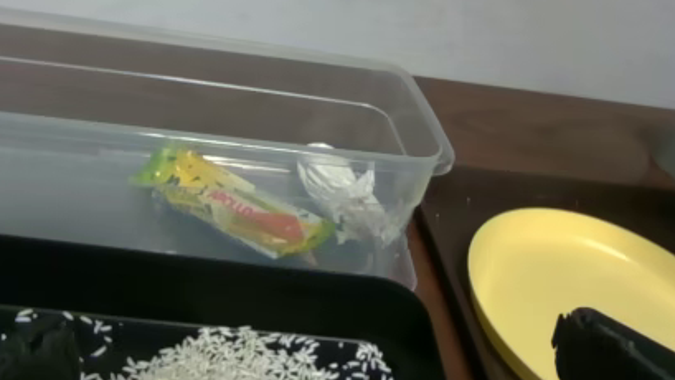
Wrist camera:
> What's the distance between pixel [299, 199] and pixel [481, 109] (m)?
around 0.375 m
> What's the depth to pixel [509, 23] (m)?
around 0.617 m
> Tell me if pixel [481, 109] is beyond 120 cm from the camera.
no
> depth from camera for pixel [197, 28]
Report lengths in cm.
around 56.4 cm
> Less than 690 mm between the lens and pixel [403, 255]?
yes
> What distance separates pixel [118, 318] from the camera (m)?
around 0.278 m
